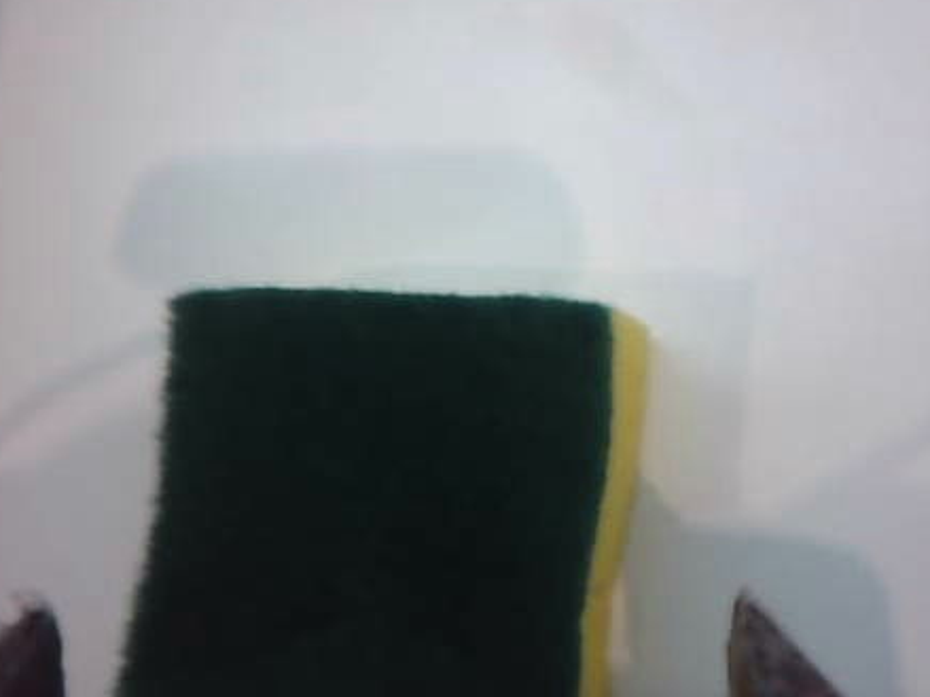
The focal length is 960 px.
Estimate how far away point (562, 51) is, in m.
0.176
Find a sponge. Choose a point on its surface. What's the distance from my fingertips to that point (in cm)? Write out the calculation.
Where the fingertips would meet: pixel (398, 611), depth ≈ 9.6 cm
Sponge: pixel (388, 526), depth ≈ 13.3 cm
Forward = object depth - fingertip depth = 13.3 - 9.6 = 3.7 cm
Right of the fingertips ≈ -0.5 cm
Down from the fingertips ≈ 0.3 cm
Distance = √(forward² + right² + down²) = √(3.7² + (-0.5)² + 0.3²) = 3.7 cm
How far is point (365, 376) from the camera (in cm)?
13.9
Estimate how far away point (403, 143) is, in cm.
18.2
